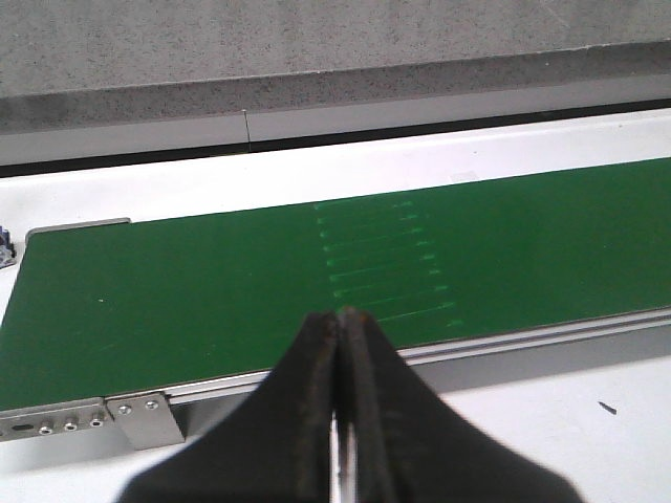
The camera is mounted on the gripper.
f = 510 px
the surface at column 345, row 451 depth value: 10.3 centimeters.
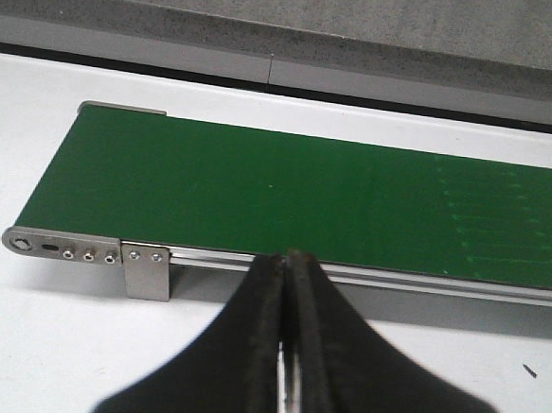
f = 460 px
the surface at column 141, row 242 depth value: 33.6 centimeters.
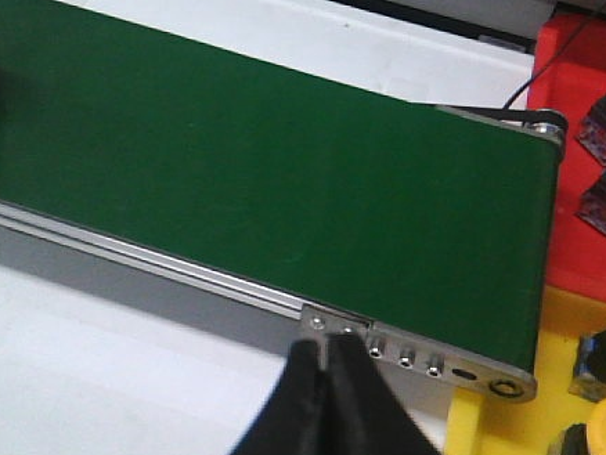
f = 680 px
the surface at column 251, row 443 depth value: 8.2 centimeters.
